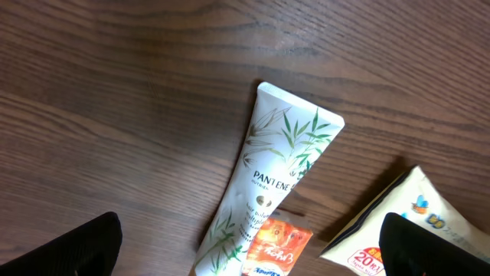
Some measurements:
**Question:** The snack bag at (410,198) would vanish from the frame earliest under a pan in which direction, right or left?
**Answer:** Left

**Question:** Suppose the gripper picks items starting from the bottom of the frame and working up. Which of the white Pantene tube at (293,129) or the small orange packet at (283,236) does it pick second?
**Answer:** The white Pantene tube

